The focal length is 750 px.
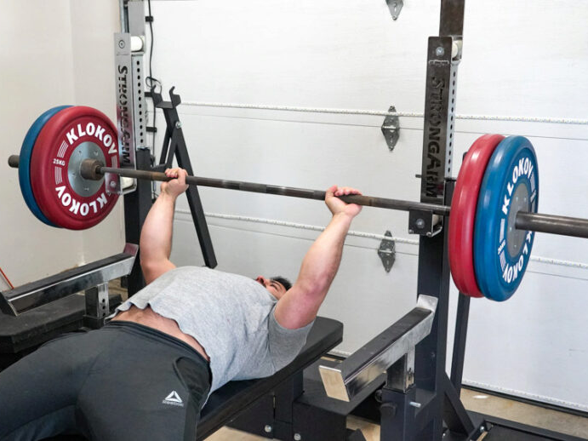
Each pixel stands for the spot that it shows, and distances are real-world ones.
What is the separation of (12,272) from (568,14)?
2832 mm

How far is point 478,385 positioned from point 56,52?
2626 mm

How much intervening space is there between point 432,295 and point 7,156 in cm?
243

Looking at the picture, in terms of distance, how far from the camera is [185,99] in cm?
359

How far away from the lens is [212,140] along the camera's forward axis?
3.54 meters

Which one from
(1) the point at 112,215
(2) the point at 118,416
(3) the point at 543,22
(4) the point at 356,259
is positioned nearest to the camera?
(2) the point at 118,416

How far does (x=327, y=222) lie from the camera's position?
3.30 meters

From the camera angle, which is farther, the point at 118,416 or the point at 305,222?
the point at 305,222

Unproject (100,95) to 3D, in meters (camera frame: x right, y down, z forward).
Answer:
(-1.01, -0.65, 3.88)

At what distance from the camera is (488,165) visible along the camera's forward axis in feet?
6.09

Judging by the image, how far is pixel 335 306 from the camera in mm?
3365

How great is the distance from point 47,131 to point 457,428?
1.69 metres

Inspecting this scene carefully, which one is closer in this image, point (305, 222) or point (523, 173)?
point (523, 173)

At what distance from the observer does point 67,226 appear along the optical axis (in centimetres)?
265

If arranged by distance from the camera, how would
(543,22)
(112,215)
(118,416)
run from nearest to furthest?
(118,416) → (543,22) → (112,215)

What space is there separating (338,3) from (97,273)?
146 centimetres

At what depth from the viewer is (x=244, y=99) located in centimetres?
341

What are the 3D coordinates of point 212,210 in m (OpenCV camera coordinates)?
(-0.40, -0.05, 3.62)

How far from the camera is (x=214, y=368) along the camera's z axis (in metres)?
2.02

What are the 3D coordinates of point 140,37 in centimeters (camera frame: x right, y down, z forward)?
(-52, -63, 256)

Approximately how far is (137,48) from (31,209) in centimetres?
67

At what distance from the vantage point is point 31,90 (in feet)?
12.3

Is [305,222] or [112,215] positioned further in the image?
[112,215]
